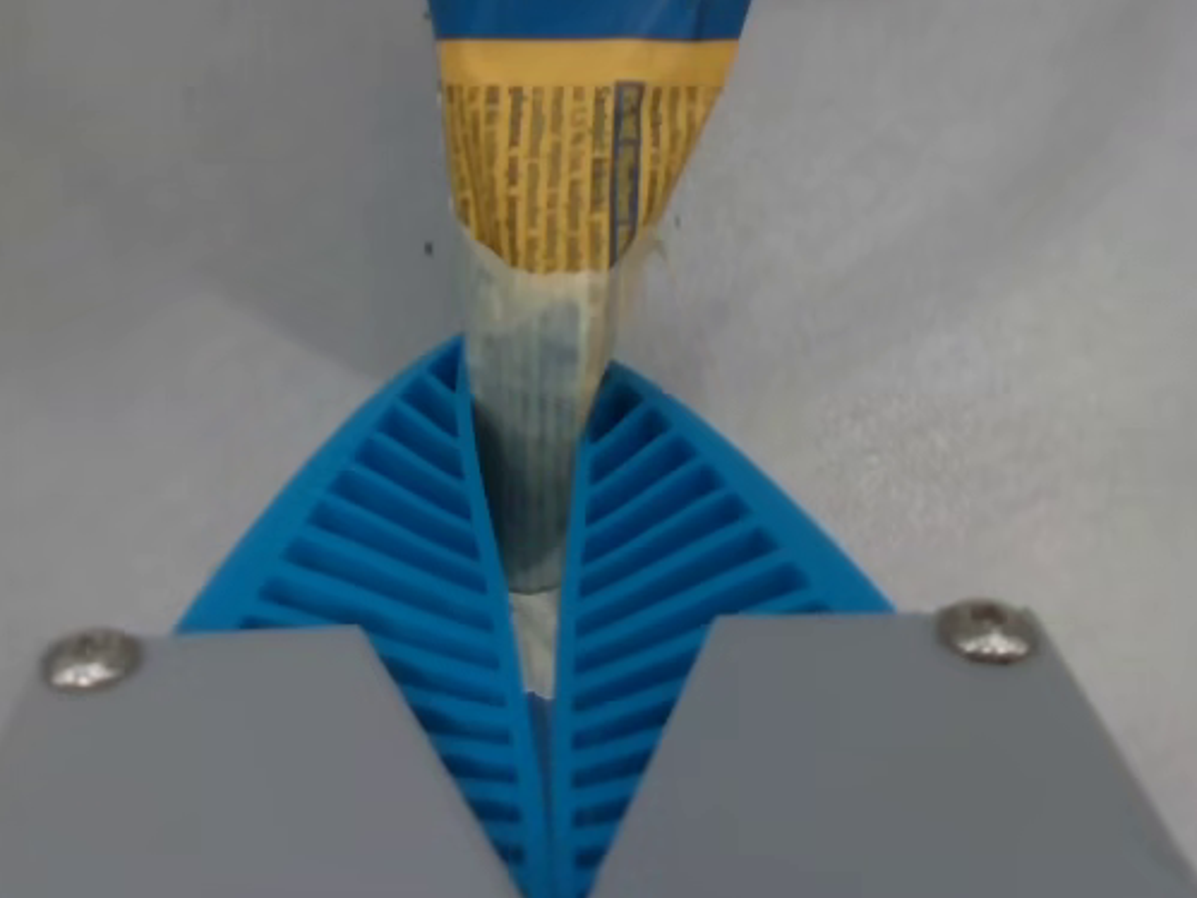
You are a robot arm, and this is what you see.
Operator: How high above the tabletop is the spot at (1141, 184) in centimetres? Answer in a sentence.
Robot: Its height is 0.0cm.
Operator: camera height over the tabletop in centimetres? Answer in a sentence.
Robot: The camera is at 20.0cm.
